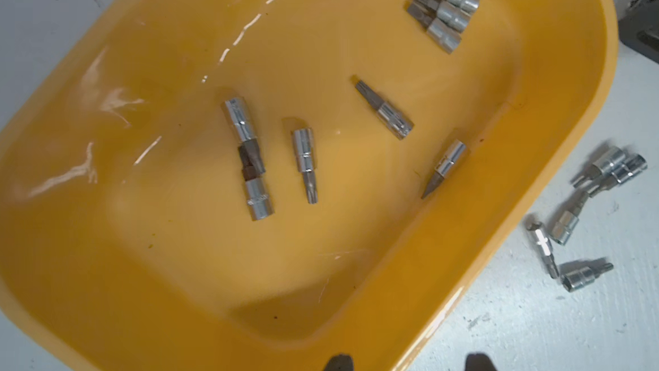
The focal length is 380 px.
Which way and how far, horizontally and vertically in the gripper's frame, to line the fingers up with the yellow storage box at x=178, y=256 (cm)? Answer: Move the gripper 10.2 centimetres to the left and 5.4 centimetres down.
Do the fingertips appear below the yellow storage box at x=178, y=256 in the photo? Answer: Yes.
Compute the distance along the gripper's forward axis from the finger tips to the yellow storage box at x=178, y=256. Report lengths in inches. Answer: About 3.5 inches.
